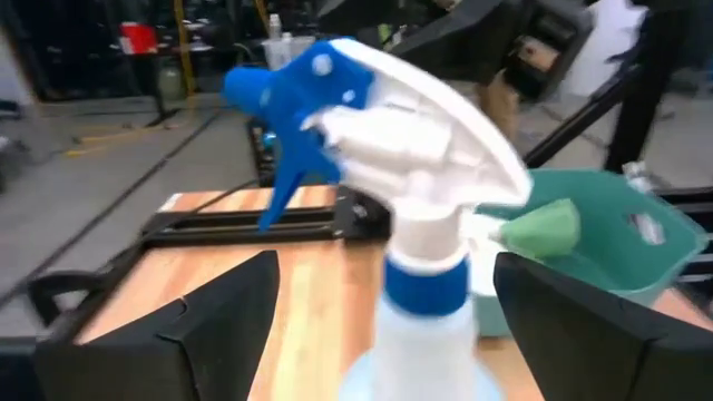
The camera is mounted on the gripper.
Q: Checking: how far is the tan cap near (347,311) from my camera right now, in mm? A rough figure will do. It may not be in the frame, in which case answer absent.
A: absent
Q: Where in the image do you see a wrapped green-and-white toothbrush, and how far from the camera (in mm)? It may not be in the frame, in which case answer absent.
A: absent
Q: Point to a blue-white spray bottle. It may not be in the frame, in which case answer absent.
A: (429,224)
